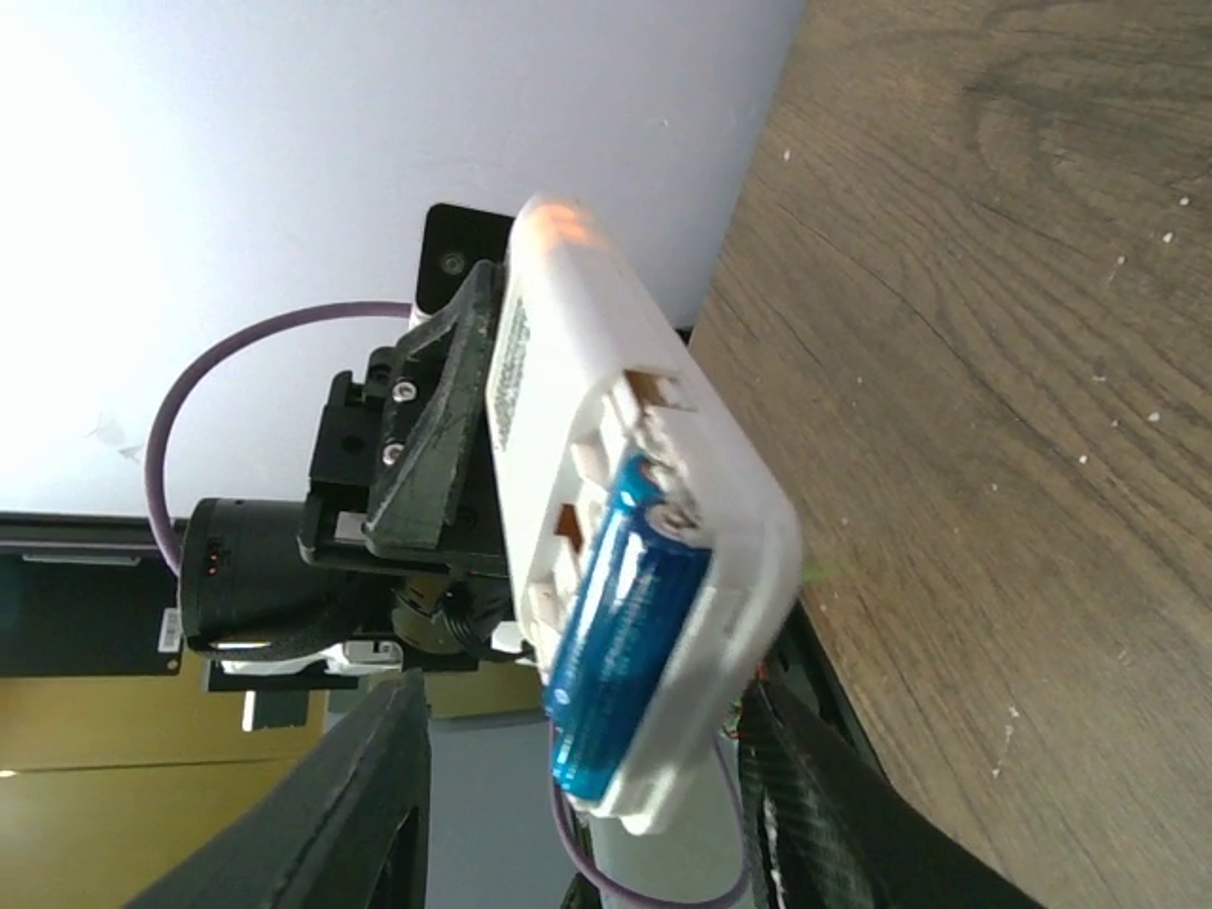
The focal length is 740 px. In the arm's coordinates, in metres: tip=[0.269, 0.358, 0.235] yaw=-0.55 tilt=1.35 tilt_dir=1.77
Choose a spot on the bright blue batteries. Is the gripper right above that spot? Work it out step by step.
Bright blue batteries: at (635, 625)
Spot straight below the gripper: (614, 721)
Offset right in the picture ~ 0.021 m
Offset up in the picture ~ 0.009 m
Picture right, in the arm's axes = (cos(yaw), sin(yaw)) = (cos(-0.55), sin(-0.55)) = (0.853, -0.523)
Picture up, in the arm's axes = (-sin(yaw), cos(yaw)) = (0.523, 0.853)
Move = offset right * picture right + offset up * picture up = 0.021 * (0.853, -0.523) + 0.009 * (0.523, 0.853) = (0.023, -0.003) m
Target = tip + move = (0.269, 0.358) + (0.023, -0.003) = (0.292, 0.355) m
Length of the move = sqrt(0.023**2 + (-0.003)**2) = 0.023 m
Lined up (within 0.02 m)? 0.023 >= 0.02, so no
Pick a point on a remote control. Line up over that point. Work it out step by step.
Remote control: at (606, 417)
Spot straight below the gripper: (614, 721)
Offset right in the picture ~ 0.013 m
Offset up in the picture ~ 0.037 m
Picture right, in the arm's axes = (cos(yaw), sin(yaw)) = (cos(-0.55), sin(-0.55)) = (0.853, -0.523)
Picture up, in the arm's axes = (-sin(yaw), cos(yaw)) = (0.523, 0.853)
Move = offset right * picture right + offset up * picture up = 0.013 * (0.853, -0.523) + 0.037 * (0.523, 0.853) = (0.030, 0.025) m
Target = tip + move = (0.269, 0.358) + (0.030, 0.025) = (0.299, 0.383) m
Length of the move = sqrt(0.030**2 + 0.025**2) = 0.039 m
Lined up before moving (within 0.02 m)? 0.039 >= 0.02, so no
